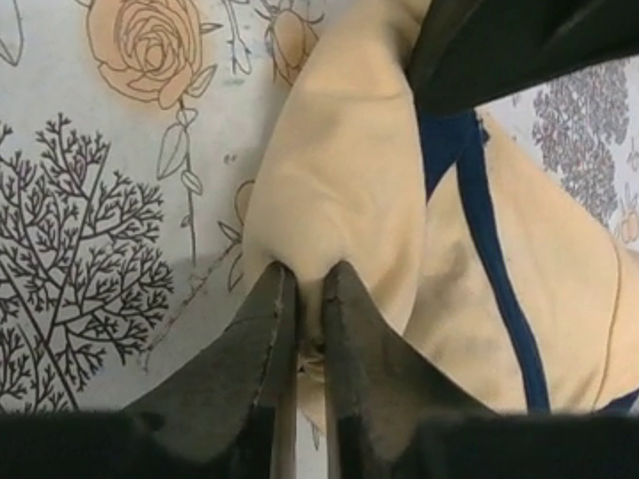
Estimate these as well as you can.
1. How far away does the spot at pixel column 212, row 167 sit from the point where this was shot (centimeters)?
15.7
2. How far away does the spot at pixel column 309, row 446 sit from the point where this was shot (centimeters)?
17.4
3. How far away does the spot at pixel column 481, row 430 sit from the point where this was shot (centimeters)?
3.5
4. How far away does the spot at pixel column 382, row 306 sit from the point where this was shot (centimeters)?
15.1
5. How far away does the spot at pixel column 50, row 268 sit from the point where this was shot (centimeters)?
13.3
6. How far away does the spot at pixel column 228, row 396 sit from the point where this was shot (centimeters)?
8.5
